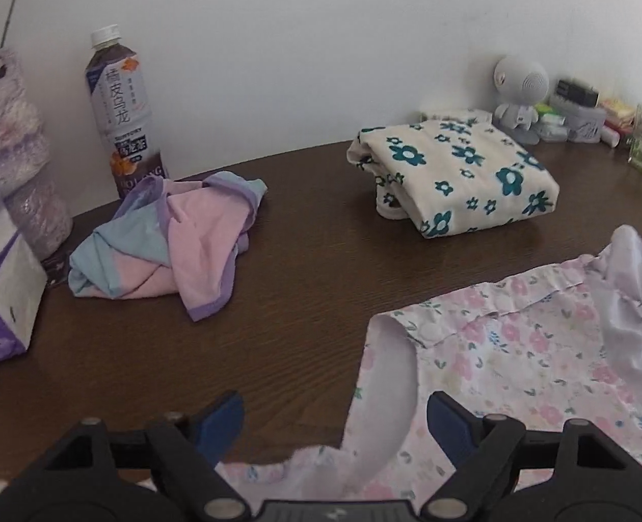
more distant: the pink floral garment at (516, 363) or the tea bottle at (126, 113) = The tea bottle.
distance between the tea bottle at (126, 113) and the pink floral garment at (516, 363) = 0.406 m.
the spot at pixel (237, 502) z distance from camera = 0.058 m.
Euclidean the spot at pixel (237, 502)–the spot at pixel (340, 462) = 0.128 m.
the spot at pixel (263, 270) depth (from camera) = 0.301 m.
the spot at pixel (350, 226) depth from viewpoint = 0.340 m.
